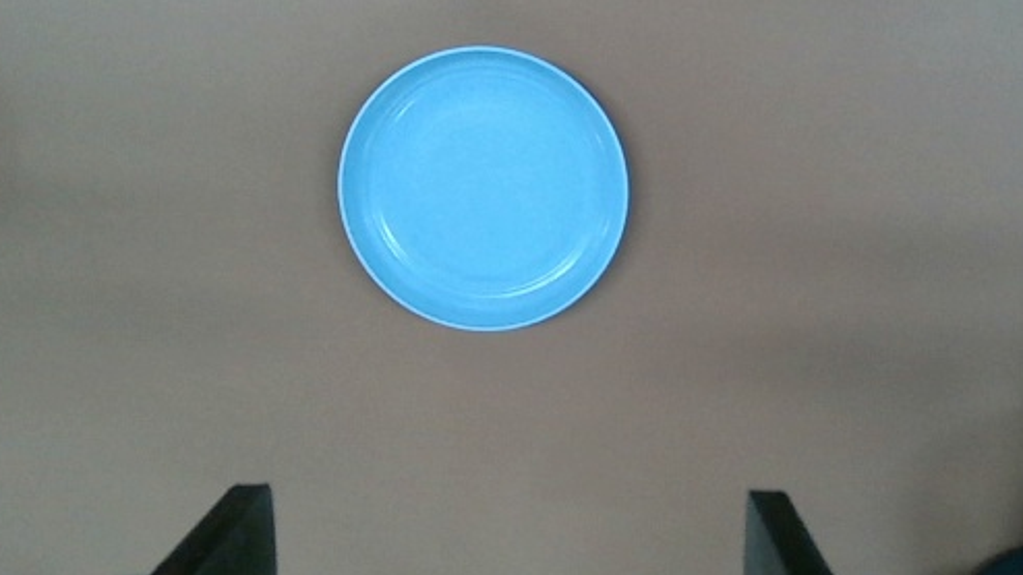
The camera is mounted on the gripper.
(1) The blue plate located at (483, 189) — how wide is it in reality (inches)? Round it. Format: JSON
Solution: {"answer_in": 8}
